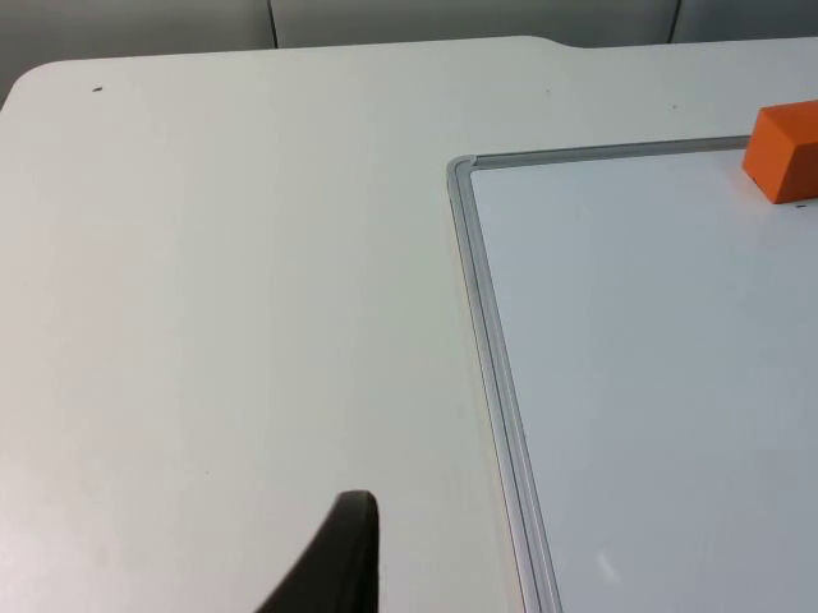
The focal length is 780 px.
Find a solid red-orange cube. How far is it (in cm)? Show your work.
Position in the image: (782, 150)
Edge pixels: (780, 105), (780, 202)
Size in the image = 202 − 105 = 97 px
Actual size ≈ 6.7 cm
Depth = focal length × actual size / size in the image = 780 × 6.7 / 97 = 53.9 cm
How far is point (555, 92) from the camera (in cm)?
68.0
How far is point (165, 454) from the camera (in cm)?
44.5
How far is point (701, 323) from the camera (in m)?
0.492
